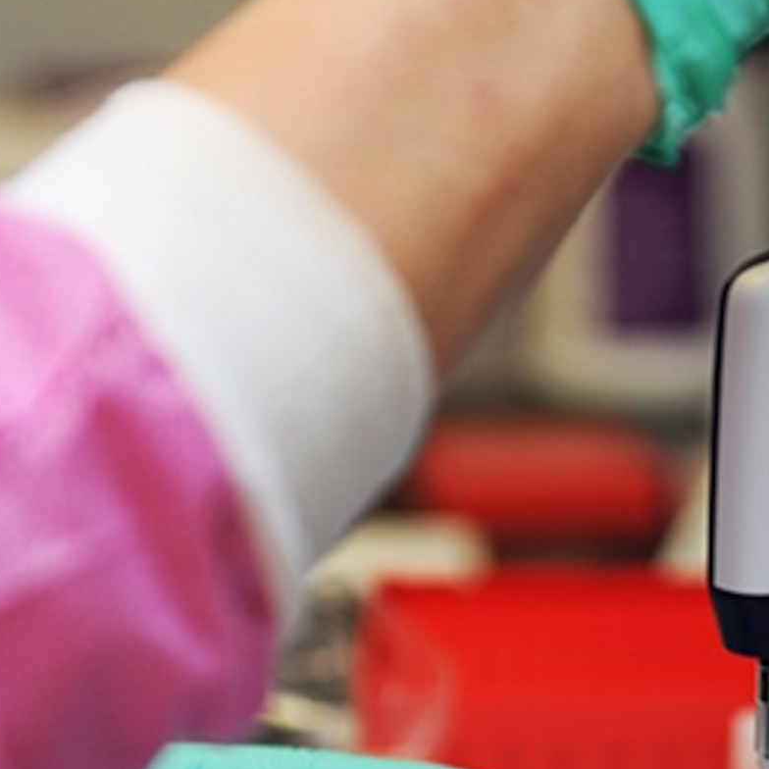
A ruler laid along the white shirt cuff would read about 7.9 centimeters.
Seen from the camera, the white shirt cuff lies at a depth of 65.3 centimeters.
